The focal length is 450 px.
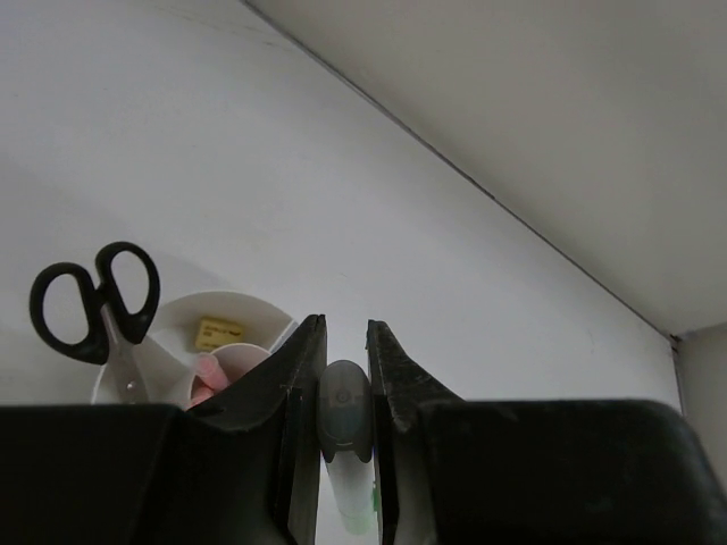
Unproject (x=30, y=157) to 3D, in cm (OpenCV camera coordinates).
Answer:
(-26.6, -9.6, 34.7)

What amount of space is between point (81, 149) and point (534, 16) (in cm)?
49.2

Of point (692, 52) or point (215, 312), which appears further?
point (692, 52)

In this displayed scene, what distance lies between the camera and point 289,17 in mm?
581

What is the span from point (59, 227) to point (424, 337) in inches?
14.30

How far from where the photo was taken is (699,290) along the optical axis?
77.4 cm

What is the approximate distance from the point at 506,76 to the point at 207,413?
1.987ft

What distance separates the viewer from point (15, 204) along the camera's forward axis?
32.9 cm

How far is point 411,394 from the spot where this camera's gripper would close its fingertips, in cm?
6.8

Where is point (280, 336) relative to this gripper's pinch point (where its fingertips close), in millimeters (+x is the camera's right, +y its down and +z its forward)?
(-54, 24, 158)

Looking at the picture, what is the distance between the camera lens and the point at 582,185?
667mm

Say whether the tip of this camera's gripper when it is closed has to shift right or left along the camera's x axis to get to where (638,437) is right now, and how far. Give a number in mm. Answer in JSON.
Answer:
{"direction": "right", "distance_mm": 26}

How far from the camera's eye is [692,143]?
22.53 inches

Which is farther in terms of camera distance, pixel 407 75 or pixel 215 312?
pixel 407 75

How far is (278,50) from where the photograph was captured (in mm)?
554

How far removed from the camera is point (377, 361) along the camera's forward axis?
0.102 meters

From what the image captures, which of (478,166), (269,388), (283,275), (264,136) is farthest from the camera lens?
(478,166)

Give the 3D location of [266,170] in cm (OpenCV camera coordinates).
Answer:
(-10.7, -11.5, 47.3)

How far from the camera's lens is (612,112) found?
22.39 inches

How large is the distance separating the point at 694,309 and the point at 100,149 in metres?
0.960

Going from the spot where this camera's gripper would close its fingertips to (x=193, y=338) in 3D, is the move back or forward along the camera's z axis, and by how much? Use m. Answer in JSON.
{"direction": "forward", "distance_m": 0.185}

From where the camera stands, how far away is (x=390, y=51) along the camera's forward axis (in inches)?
22.86

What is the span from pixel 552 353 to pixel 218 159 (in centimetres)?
51.2

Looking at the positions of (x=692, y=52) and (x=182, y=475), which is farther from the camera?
(x=692, y=52)

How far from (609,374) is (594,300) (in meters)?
0.130

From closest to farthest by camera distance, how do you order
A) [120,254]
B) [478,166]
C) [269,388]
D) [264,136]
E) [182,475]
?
[182,475] < [269,388] < [120,254] < [264,136] < [478,166]

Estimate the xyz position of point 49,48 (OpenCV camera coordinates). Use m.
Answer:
(-0.281, -0.204, 0.389)
